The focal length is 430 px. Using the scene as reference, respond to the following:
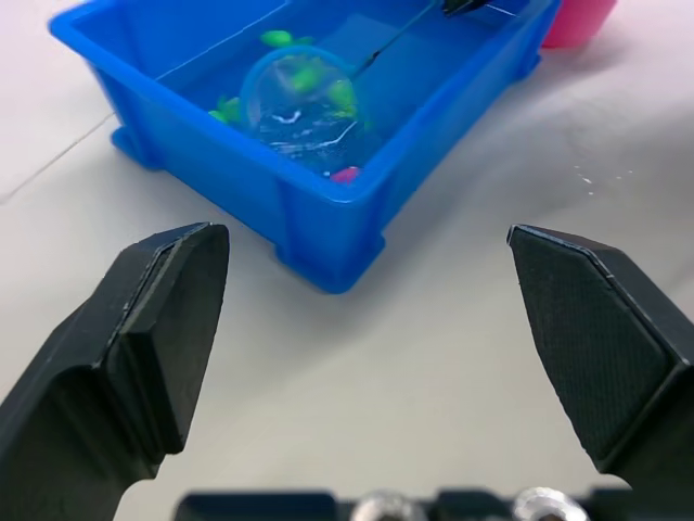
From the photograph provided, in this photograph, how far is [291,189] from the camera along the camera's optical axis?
170mm

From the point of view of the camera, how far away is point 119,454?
0.061 meters

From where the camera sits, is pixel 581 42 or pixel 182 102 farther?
pixel 581 42

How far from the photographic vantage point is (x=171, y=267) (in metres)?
0.067

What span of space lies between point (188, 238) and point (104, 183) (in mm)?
211

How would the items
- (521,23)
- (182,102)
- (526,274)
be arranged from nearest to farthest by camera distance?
(526,274), (182,102), (521,23)

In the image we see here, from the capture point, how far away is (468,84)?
194 mm

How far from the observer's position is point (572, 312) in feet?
0.243

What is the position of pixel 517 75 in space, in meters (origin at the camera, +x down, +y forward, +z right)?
(-0.132, 0.302, 0.126)

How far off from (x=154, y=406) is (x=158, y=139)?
194 mm

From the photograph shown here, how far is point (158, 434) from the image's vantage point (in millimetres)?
66

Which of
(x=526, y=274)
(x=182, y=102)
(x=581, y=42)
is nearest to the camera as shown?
(x=526, y=274)

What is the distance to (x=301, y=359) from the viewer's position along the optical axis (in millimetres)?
198

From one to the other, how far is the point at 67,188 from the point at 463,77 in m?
0.227

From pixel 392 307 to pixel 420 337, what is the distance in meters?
0.020

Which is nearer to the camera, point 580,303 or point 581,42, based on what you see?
point 580,303

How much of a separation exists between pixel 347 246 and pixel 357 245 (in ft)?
0.045

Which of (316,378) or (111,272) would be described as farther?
(316,378)

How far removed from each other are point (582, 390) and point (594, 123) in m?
0.281

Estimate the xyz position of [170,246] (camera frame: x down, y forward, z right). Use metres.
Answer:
(-0.002, 0.072, -0.029)

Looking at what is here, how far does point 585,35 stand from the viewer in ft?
1.076

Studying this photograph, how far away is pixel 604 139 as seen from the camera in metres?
0.282

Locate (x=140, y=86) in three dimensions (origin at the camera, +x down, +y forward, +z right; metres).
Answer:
(-0.074, 0.181, -0.087)
